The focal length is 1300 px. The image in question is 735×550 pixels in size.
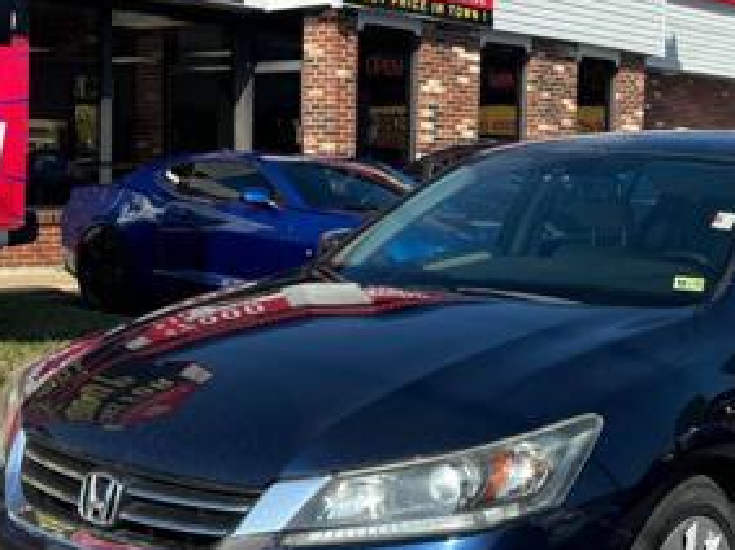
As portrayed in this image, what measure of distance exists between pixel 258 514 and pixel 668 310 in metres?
1.31

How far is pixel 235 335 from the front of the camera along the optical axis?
353 cm

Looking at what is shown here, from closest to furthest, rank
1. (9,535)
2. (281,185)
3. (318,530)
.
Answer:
(318,530)
(9,535)
(281,185)

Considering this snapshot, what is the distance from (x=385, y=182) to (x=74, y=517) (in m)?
7.25

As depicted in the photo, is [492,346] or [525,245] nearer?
[492,346]

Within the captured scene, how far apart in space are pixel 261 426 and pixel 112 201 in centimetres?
762

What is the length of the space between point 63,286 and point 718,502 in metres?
9.68

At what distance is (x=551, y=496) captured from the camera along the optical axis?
2804 millimetres

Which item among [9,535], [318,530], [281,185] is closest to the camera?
[318,530]

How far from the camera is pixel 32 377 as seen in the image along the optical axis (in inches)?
145

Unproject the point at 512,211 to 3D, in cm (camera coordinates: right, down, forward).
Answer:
(49, -21, 431)

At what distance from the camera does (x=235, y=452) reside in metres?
2.88

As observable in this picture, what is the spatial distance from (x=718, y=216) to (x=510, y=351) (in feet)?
3.54

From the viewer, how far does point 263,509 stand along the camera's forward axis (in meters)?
2.79

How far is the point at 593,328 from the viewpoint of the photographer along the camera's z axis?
3.33m

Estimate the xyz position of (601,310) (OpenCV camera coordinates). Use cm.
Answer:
(64, 10, 350)

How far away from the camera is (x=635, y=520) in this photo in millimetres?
2937

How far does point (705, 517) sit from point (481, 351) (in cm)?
70

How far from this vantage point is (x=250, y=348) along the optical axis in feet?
11.1

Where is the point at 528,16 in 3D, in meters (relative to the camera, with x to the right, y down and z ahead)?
(2.13, -3.42, 16.98)

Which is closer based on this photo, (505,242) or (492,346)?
(492,346)

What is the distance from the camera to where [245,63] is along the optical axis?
1542 centimetres

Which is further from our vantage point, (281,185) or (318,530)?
(281,185)
